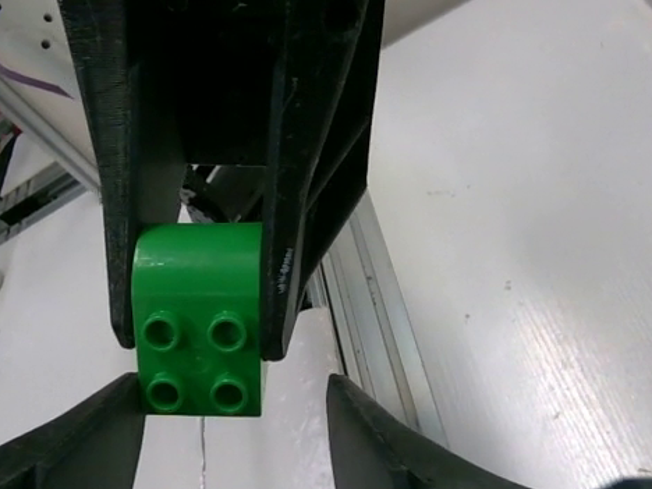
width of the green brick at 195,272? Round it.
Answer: The real width of the green brick at 195,272 is roughly 3 cm.
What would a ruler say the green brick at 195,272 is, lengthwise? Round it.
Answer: At its longest, the green brick at 195,272 measures roughly 5 cm.
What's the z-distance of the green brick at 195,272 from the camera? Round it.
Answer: The distance from the camera to the green brick at 195,272 is 13 cm.
